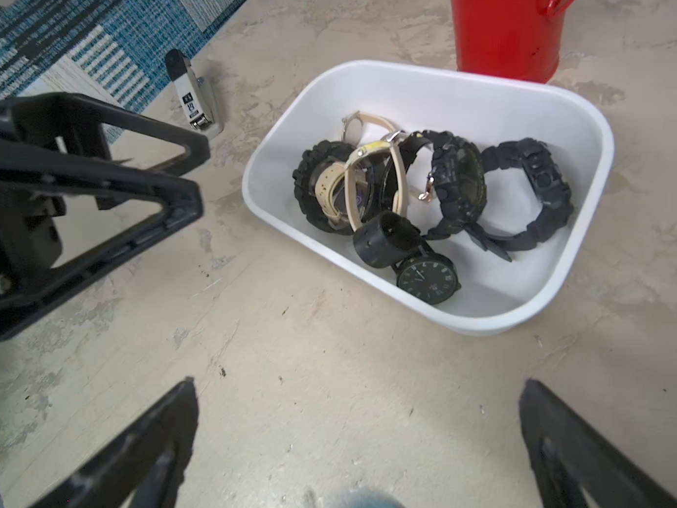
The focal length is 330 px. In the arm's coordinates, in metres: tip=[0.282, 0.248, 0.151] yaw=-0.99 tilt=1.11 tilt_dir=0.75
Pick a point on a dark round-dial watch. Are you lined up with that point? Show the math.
Dark round-dial watch: pixel (427, 277)
Where the gripper would land, going straight down: (433, 438)
Offset right in the picture ≈ 0.012 m
Offset up in the picture ≈ 0.083 m
Picture right, in the arm's axes = (cos(yaw), sin(yaw)) = (cos(-0.99), sin(-0.99)) = (0.549, -0.836)
Picture up, in the arm's axes = (-sin(yaw), cos(yaw)) = (0.836, 0.549)
Move = offset right × picture right + offset up × picture up = 0.012 × (0.549, -0.836) + 0.083 × (0.836, 0.549) = (0.076, 0.036) m
Goal = tip + move = (0.282, 0.248) + (0.076, 0.036) = (0.358, 0.284) m
Distance to move = √(0.076² + 0.036²) = 0.084 m
Lined up (within 0.02 m)? 0.084 ≥ 0.02, so no
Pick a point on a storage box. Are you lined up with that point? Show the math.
Storage box: pixel (492, 110)
Where the gripper would land, going straight down: (433, 438)
Offset right in the picture ≈ 0.077 m
Offset up in the picture ≈ 0.198 m
Picture right, in the arm's axes = (cos(yaw), sin(yaw)) = (cos(-0.99), sin(-0.99)) = (0.549, -0.836)
Picture up, in the arm's axes = (-sin(yaw), cos(yaw)) = (0.836, 0.549)
Move = offset right × picture right + offset up × picture up = 0.077 × (0.549, -0.836) + 0.198 × (0.836, 0.549) = (0.208, 0.044) m
Goal = tip + move = (0.282, 0.248) + (0.208, 0.044) = (0.490, 0.292) m
Distance to move = √(0.208² + 0.044²) = 0.213 m
Lined up (within 0.02 m)? 0.213 ≥ 0.02, so no
